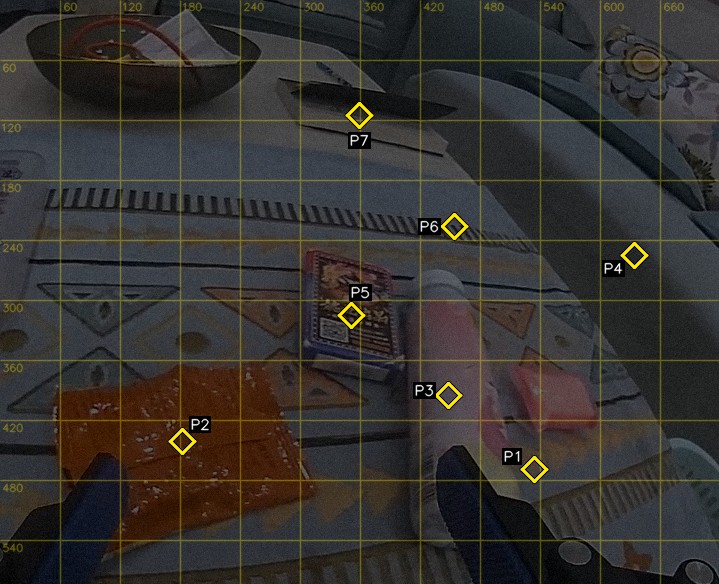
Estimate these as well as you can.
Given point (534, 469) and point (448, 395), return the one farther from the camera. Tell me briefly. Of the two, point (534, 469) and point (448, 395), the farther is point (534, 469).
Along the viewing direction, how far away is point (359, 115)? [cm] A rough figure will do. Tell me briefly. Point (359, 115) has a depth from the camera of 59 centimetres.
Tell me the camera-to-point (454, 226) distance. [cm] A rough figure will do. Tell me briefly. Point (454, 226) lies at roughly 47 centimetres from the camera.
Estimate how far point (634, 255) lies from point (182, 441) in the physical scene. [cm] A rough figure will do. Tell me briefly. Taking depth into account, point (182, 441) and point (634, 255) are 79 centimetres apart.
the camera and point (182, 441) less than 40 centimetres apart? Yep.
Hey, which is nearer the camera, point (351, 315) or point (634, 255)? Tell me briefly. Of the two, point (351, 315) and point (634, 255), the one nearest the camera is point (351, 315).
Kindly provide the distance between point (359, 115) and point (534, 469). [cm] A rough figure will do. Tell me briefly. Taking depth into account, point (359, 115) and point (534, 469) are 47 centimetres apart.
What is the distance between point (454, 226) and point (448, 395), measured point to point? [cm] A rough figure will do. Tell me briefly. The actual distance between point (454, 226) and point (448, 395) is close to 28 centimetres.
